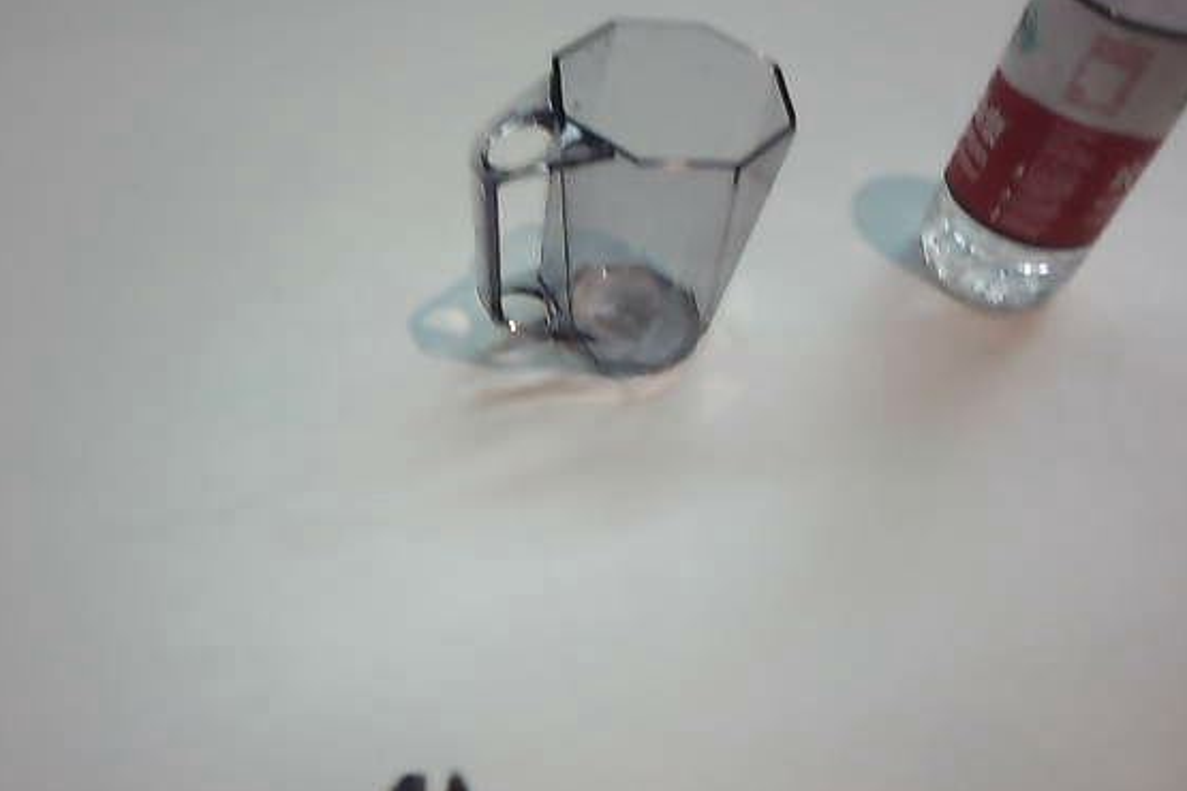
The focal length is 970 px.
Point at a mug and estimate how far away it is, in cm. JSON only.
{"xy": [649, 191], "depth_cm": 30.4}
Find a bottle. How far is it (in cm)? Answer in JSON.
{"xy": [1068, 112], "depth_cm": 34.5}
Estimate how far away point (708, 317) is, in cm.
37.4
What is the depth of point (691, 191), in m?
0.30
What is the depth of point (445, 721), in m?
0.29
